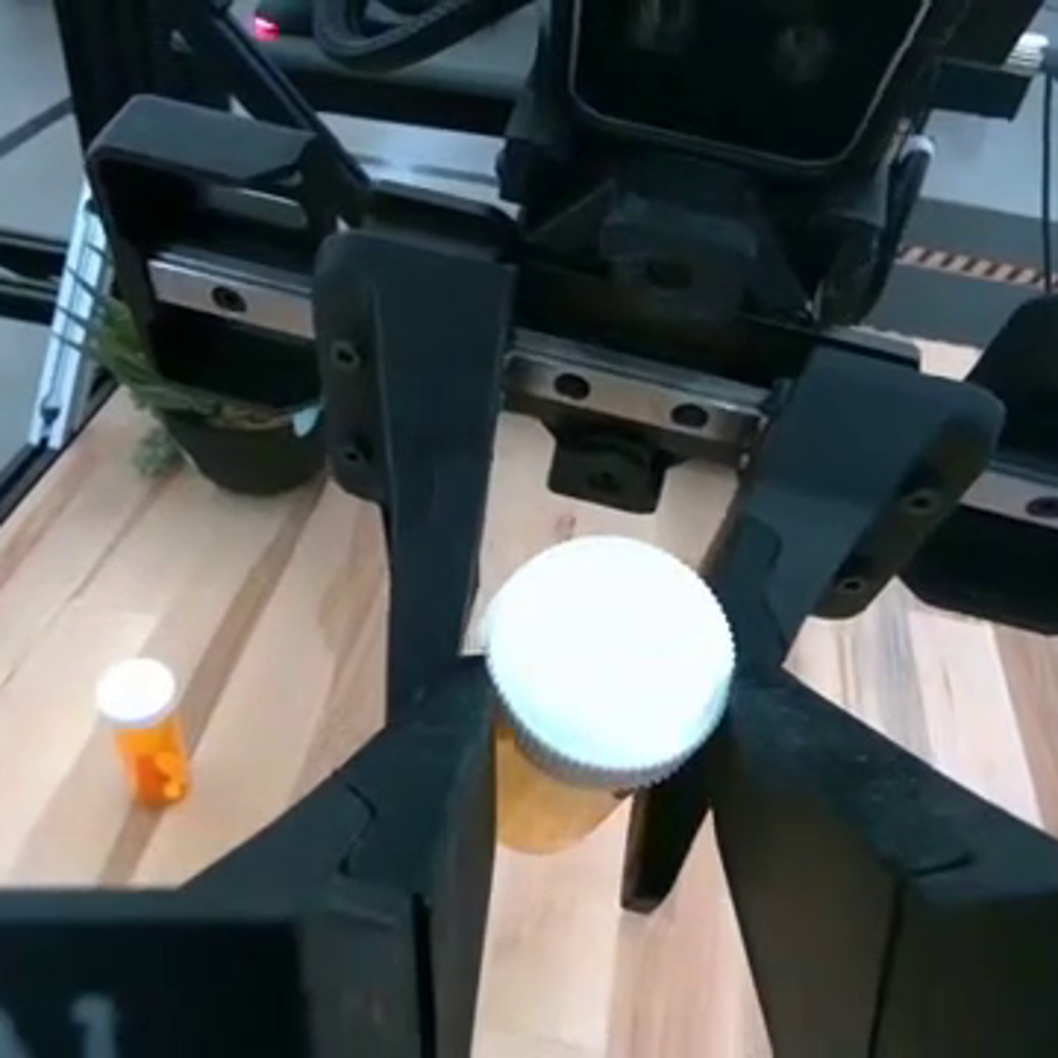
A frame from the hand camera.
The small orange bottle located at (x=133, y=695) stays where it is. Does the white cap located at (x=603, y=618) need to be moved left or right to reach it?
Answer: left
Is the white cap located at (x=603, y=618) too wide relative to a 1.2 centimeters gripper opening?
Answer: yes
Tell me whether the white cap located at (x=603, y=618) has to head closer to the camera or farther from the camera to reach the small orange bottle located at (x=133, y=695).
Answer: farther
